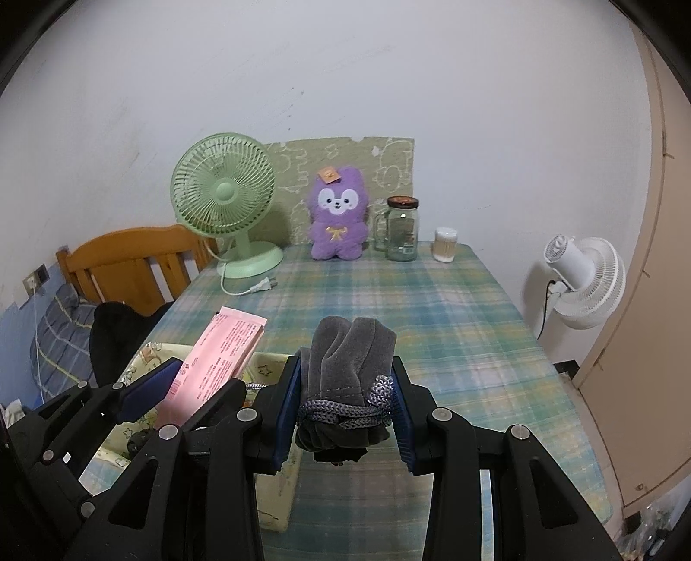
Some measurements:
Locate the plaid counter with one point. If it isn't there, say "NOT_FOUND".
<432, 311>

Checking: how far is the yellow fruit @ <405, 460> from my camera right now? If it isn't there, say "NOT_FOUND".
NOT_FOUND

Need depth of the spot at pixel <527, 285> from the camera.
About 74.5 cm.

